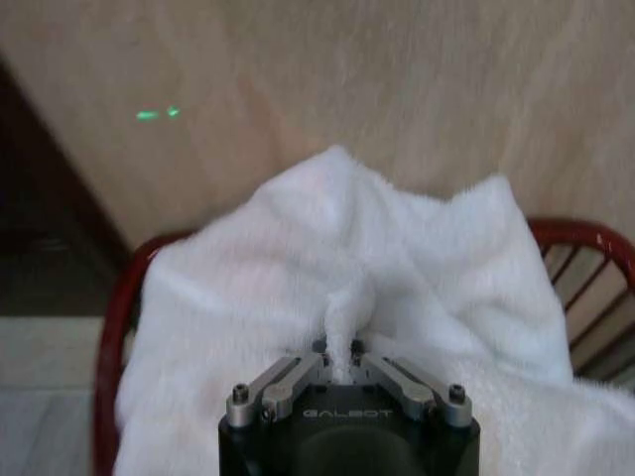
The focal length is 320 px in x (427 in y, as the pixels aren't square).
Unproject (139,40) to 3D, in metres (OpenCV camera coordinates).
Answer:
(-0.110, -0.092, 0.195)

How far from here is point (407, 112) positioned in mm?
219

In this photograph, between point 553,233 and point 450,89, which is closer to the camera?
point 450,89

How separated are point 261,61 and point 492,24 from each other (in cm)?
13.7

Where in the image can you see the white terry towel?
[376,288]

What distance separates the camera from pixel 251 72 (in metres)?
0.207

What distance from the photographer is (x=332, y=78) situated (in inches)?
8.16

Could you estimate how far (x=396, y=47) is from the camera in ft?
0.634

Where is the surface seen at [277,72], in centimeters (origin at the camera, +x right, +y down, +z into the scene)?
(-2.8, -8.1, 20.6)

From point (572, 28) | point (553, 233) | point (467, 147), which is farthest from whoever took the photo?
point (553, 233)

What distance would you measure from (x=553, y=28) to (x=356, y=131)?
12.1cm

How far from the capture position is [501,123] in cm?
22.1

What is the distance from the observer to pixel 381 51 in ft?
0.641

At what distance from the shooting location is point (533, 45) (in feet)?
0.619

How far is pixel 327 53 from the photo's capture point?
7.77 inches

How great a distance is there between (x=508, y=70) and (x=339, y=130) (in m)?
0.109

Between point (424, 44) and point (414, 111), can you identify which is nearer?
point (424, 44)

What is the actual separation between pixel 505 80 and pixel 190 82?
20.3cm
